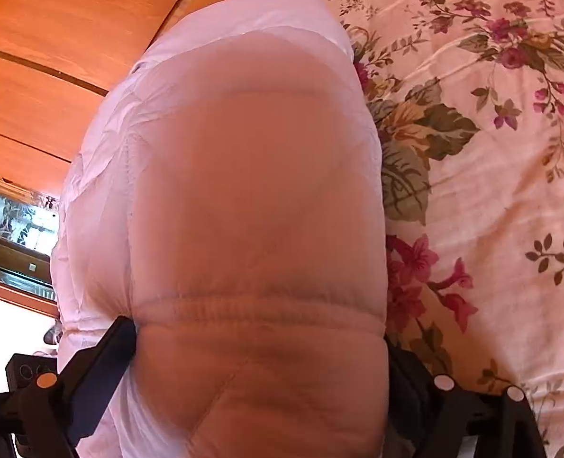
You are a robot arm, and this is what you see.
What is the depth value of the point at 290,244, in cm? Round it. The depth of the point at 290,244 is 9 centimetres.
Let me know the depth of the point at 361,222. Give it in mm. The point at 361,222 is at a depth of 94 millimetres.
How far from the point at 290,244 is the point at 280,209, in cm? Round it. The 3D distance between the point at 280,209 and the point at 290,244 comes to 1 centimetre.
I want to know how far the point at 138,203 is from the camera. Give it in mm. In this image, the depth of the point at 138,203 is roughly 103 millimetres.
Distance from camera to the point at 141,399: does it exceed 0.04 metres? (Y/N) Y
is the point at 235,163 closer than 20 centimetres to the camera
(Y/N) Y
